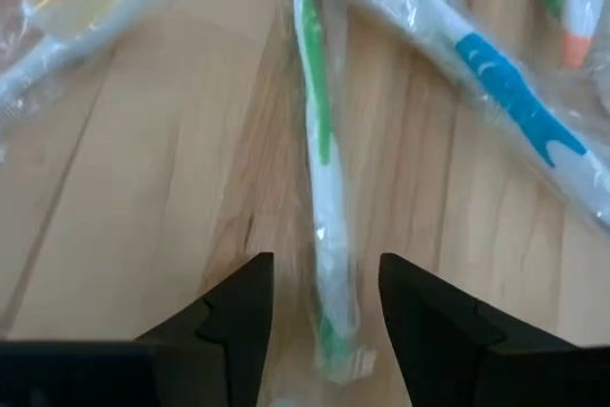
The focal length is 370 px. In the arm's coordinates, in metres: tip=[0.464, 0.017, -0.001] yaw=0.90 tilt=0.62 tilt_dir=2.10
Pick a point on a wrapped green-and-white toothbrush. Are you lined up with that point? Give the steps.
Wrapped green-and-white toothbrush: at (320, 215)
Spot straight below the gripper: (322, 268)
Gap right in the picture ≈ -0.002 m
Gap up in the picture ≈ 0.017 m
Picture right, in the arm's axes = (cos(yaw), sin(yaw)) = (cos(0.90), sin(0.90)) = (0.622, 0.783)
Picture up, in the arm's axes = (-sin(yaw), cos(yaw)) = (-0.783, 0.622)
Move = gap right × picture right + gap up × picture up = -0.002 × (0.622, 0.783) + 0.017 × (-0.783, 0.622) = (-0.015, 0.009) m
Target = tip + move = (0.464, 0.017) + (-0.015, 0.009) = (0.449, 0.026) m
Distance to move = √((-0.015)² + 0.009²) = 0.017 m
Lined up (within 0.02 m)? 0.017 < 0.02, so yes
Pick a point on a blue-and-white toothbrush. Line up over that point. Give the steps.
Blue-and-white toothbrush: at (519, 107)
Spot straight below the gripper: (322, 268)
Gap right in the picture ≈ 0.068 m
Gap up in the picture ≈ 0.055 m
Picture right, in the arm's axes = (cos(yaw), sin(yaw)) = (cos(0.90), sin(0.90)) = (0.622, 0.783)
Picture up, in the arm's axes = (-sin(yaw), cos(yaw)) = (-0.783, 0.622)
Move = gap right × picture right + gap up × picture up = 0.068 × (0.622, 0.783) + 0.055 × (-0.783, 0.622) = (-0.001, 0.087) m
Target = tip + move = (0.464, 0.017) + (-0.001, 0.087) = (0.463, 0.104) m
Distance to move = √((-0.001)² + 0.087²) = 0.087 m
Already lined up (within 0.02 m)? 0.087 ≥ 0.02, so no
